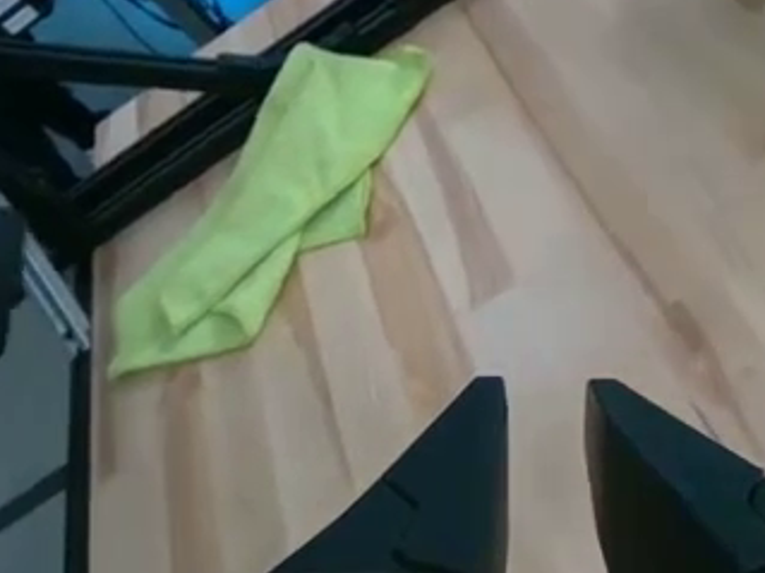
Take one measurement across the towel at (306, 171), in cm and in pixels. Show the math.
Physical span ~ 26.8 cm
Opposite edges: (178, 360), (388, 53)
Apparent span = sqrt((388 - 178)**2 + (360 - 53)**2) = 372 px
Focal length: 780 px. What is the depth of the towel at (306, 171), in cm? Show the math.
Distance = focal length * physical span / apparent span = 780 * 26.8 / 372 = 56.2 cm
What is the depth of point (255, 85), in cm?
60.9
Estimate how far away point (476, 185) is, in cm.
49.6
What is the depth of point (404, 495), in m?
0.070
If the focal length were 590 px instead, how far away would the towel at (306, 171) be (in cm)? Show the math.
Distance = focal length * physical span / apparent span = 590 * 26.8 / 372 = 42.5 cm
